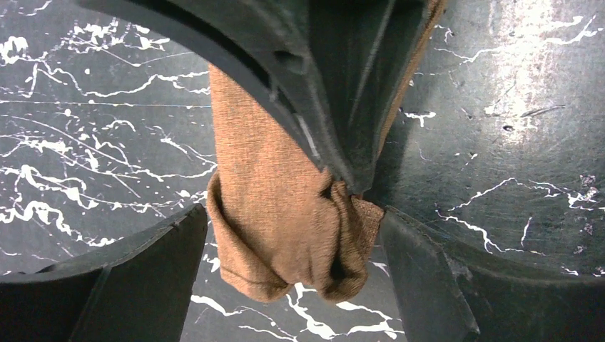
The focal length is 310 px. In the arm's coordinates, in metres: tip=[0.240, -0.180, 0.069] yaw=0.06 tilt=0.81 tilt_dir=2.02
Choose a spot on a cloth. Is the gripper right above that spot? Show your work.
Cloth: pixel (297, 229)
Going straight down, the gripper lands at: (325, 189)
Error right in the image ≈ -0.012 m
Error up in the image ≈ -0.024 m
Image right, in the arm's axes = (cos(yaw), sin(yaw)) = (cos(0.06), sin(0.06)) = (0.998, 0.060)
Image up, in the arm's axes = (-sin(yaw), cos(yaw)) = (-0.060, 0.998)
Move = error right × image right + error up × image up = -0.012 × (0.998, 0.060) + (-0.024) × (-0.060, 0.998) = (-0.011, -0.025) m
Target = tip + move = (0.240, -0.180) + (-0.011, -0.025) = (0.229, -0.205) m
Distance to move = √((-0.011)² + (-0.025)²) = 0.027 m
Lined up (within 0.02 m)? 0.027 ≥ 0.02, so no
